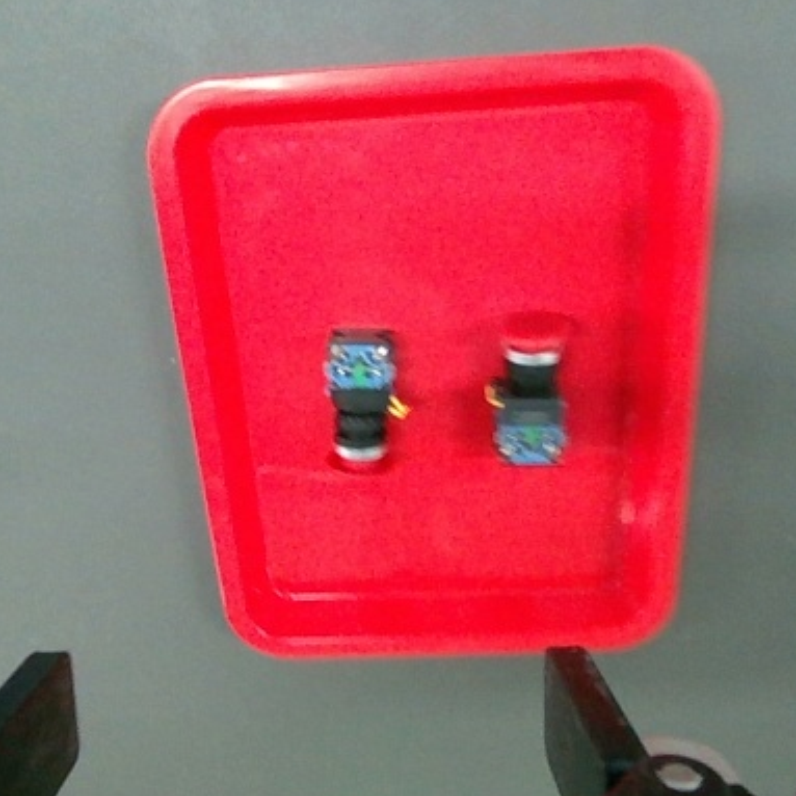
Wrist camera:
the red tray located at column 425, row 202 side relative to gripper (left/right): right
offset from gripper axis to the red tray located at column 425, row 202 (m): right by 0.041, up by 0.140
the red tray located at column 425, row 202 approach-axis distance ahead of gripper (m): 0.263
